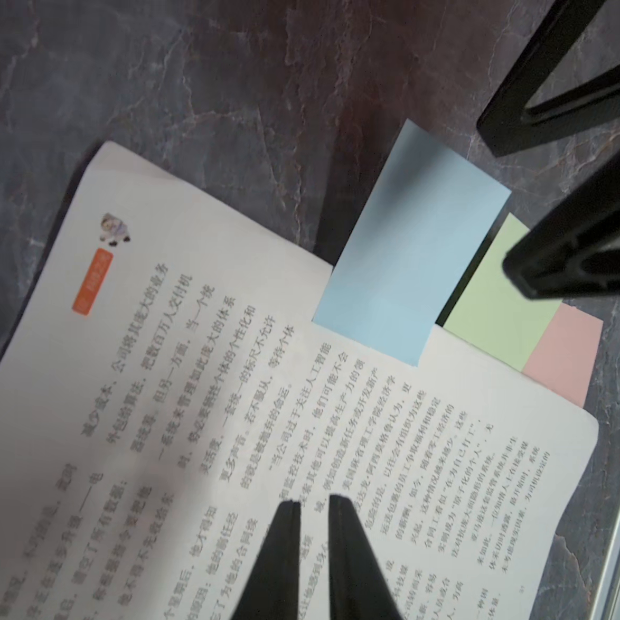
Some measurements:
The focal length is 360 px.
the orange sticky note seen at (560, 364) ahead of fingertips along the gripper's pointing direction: 95mm.
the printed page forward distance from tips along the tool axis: 40mm.
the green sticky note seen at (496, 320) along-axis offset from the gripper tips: 88mm.
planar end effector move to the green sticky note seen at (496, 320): 87mm right, then 9mm up.
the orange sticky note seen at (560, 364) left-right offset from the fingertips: 130mm right.
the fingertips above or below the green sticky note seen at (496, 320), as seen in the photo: Below.
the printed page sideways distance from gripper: 53mm left.
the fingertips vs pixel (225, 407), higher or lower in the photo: Lower.
